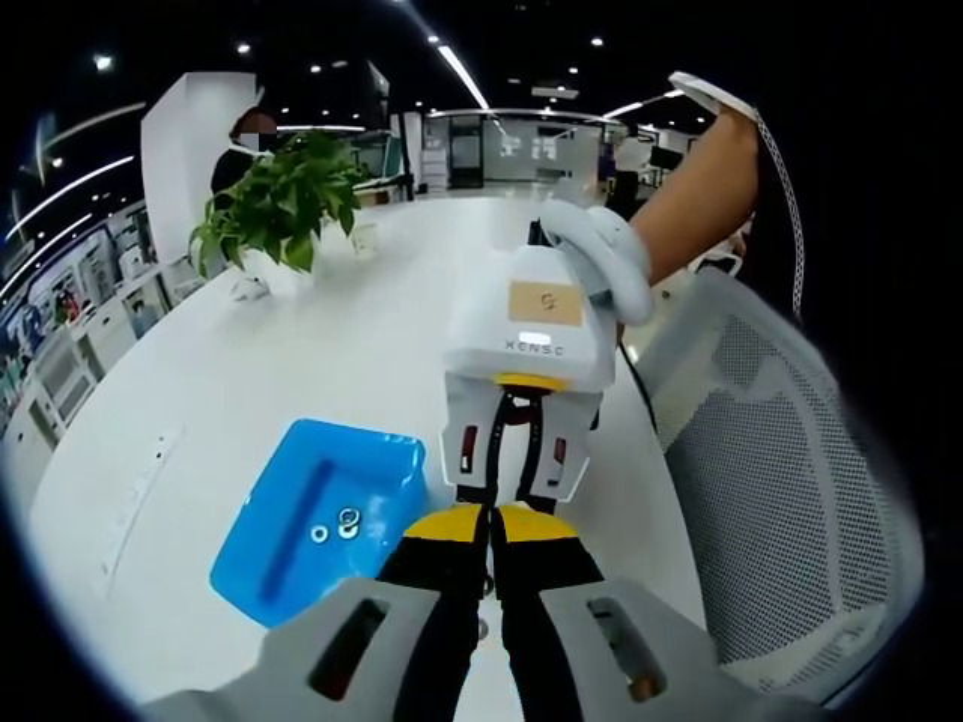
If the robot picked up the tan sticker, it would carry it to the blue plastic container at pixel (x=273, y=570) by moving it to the left in the frame.
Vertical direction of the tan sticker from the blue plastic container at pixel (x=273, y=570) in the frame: up
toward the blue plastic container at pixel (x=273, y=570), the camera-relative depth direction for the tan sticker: farther
